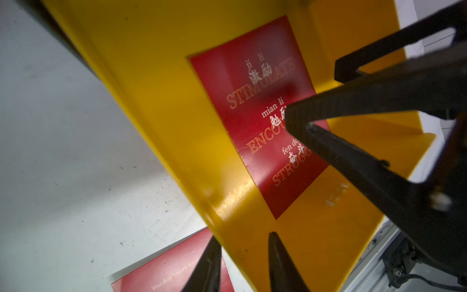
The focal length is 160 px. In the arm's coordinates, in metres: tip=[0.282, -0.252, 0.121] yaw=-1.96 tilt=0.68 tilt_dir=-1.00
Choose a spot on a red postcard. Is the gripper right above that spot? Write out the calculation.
Red postcard: pixel (253, 75)
Where the gripper would land: (223, 220)
Gap right in the image ~ 0.022 m
Gap up in the image ~ 0.105 m
Image right, in the arm's axes = (cos(yaw), sin(yaw)) = (cos(-1.96), sin(-1.96)) = (-0.379, -0.925)
Image up, in the arm's axes = (-sin(yaw), cos(yaw)) = (0.925, -0.379)
Move = gap right * image right + gap up * image up = 0.022 * (-0.379, -0.925) + 0.105 * (0.925, -0.379) = (0.089, -0.060) m
Goal = tip + move = (0.282, -0.252) + (0.089, -0.060) = (0.371, -0.312) m
Distance to move = sqrt(0.089**2 + (-0.060)**2) = 0.107 m
Lined up (within 0.02 m)? 0.107 >= 0.02, so no
